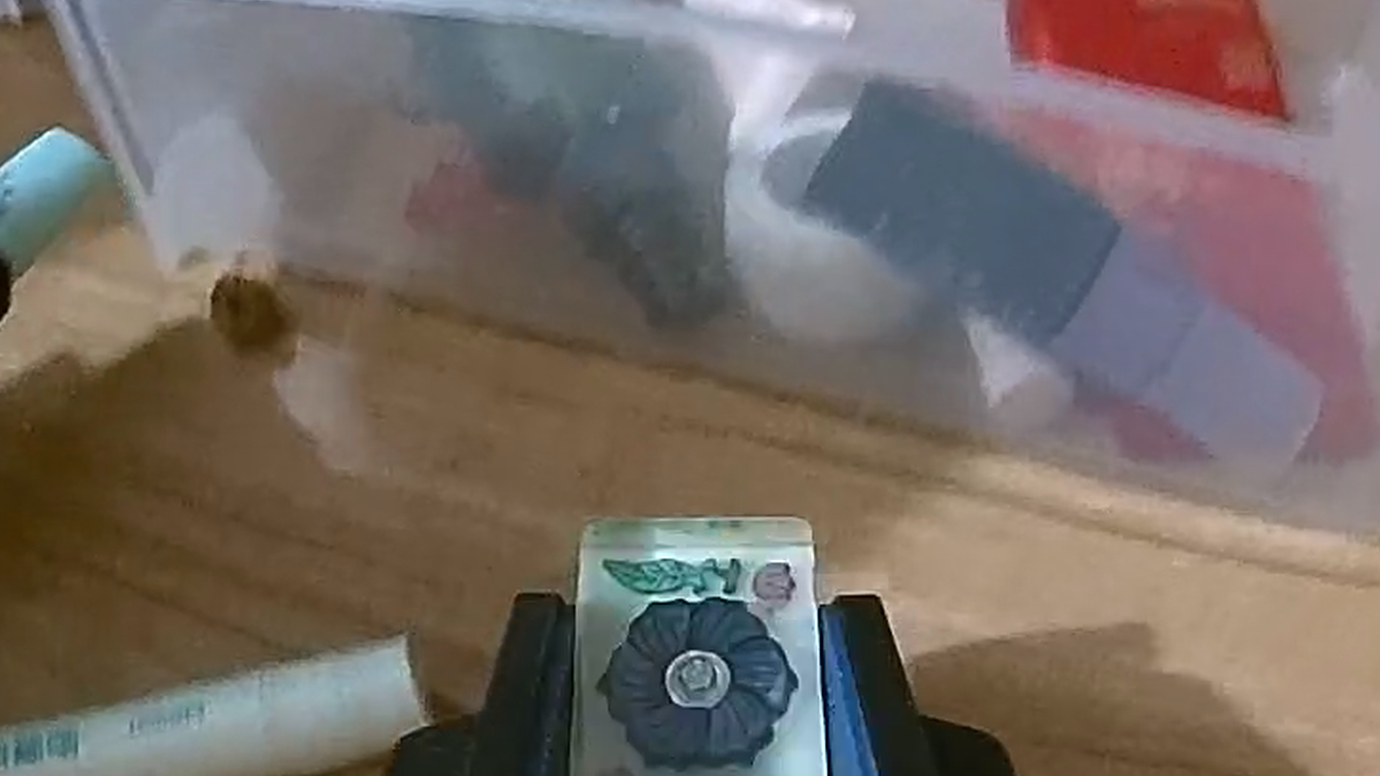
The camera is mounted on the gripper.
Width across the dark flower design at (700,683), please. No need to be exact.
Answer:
It's about 2 centimetres across.
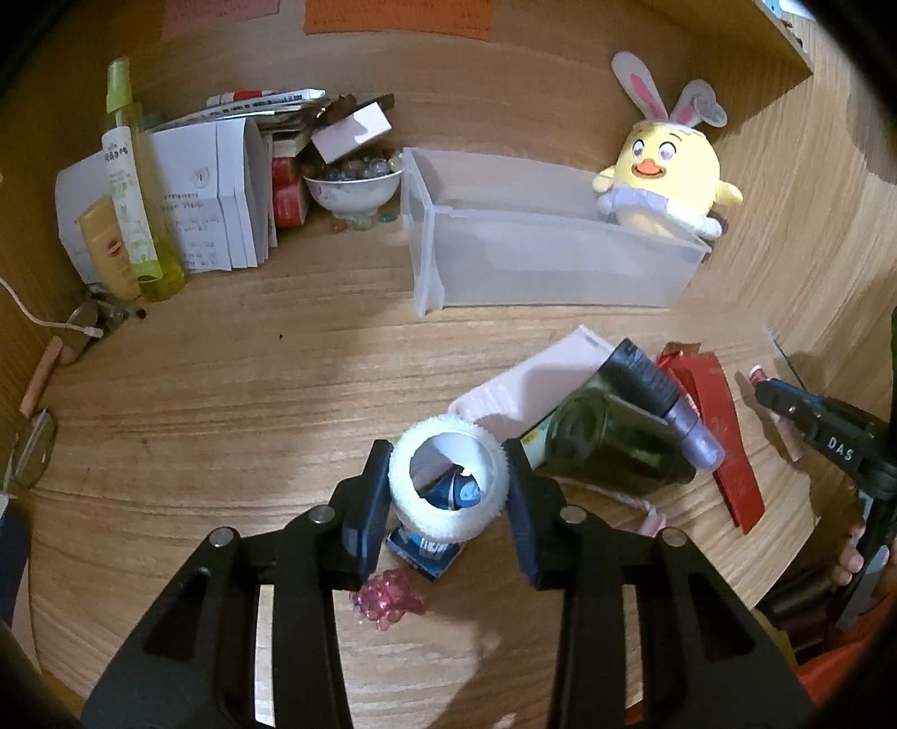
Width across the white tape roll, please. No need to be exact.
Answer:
It's about 4 centimetres across.
